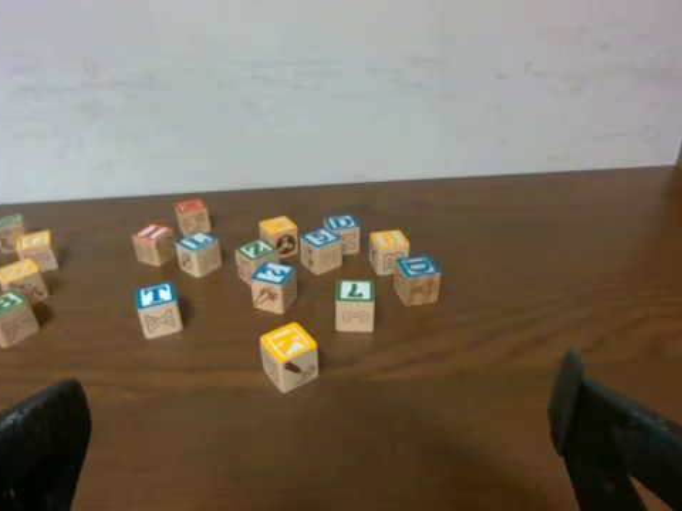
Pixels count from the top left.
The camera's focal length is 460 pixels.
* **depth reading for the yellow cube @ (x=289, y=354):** 11.9 inches
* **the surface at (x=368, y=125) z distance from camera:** 23.4 inches
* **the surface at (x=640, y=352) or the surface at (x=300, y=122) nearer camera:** the surface at (x=640, y=352)
